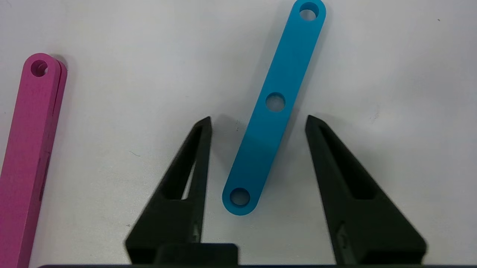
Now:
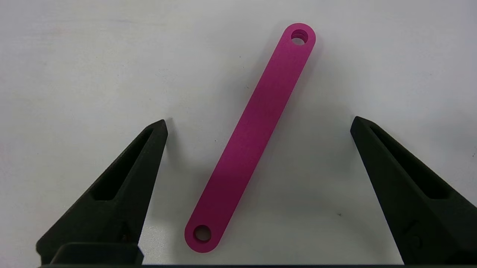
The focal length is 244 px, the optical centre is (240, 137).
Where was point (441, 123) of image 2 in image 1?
[204, 106]
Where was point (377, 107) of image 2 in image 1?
[141, 111]
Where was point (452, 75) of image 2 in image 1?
[204, 56]
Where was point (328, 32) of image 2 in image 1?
[80, 50]
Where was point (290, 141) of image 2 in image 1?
[68, 171]
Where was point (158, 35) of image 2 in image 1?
out of view
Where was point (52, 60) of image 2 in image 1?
out of view
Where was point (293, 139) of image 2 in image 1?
[70, 168]
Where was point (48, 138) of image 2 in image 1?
out of view
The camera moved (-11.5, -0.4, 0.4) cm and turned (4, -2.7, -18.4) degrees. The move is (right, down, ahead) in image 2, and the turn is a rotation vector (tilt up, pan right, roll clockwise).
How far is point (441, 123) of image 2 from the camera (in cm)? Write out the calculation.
In image 1: (204, 106)
Lens distortion: small
Corrected for the turn = (204, 106) rotated by (-4, 2.7, 18.4) degrees = (224, 115)
Shift in x = 224 - 441 = -217 px
Pixels from centre = 224 - 240 = -16 px
Depth = (focal length × move right - pixels from centre × move ahead) / shift = (244 × (-11.5) - (-16) × 0.4) / (-217) = (-2806 - (-6.4)) / (-217) = -2799.6 / (-217) = 12.9 cm
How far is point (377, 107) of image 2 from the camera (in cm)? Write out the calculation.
In image 1: (141, 111)
Lens distortion: small
Corrected for the turn = (141, 111) rotated by (-4, 2.7, 18.4) degrees = (165, 101)
Shift in x = 165 - 377 = -212 px
Pixels from centre = 165 - 240 = -75 px
Depth = (focal length × move right - pixels from centre × move ahead) / shift = (244 × (-11.5) - (-75) × 0.4) / (-212) = (-2806 - (-30)) / (-212) = -2776 / (-212) = 13.1 cm
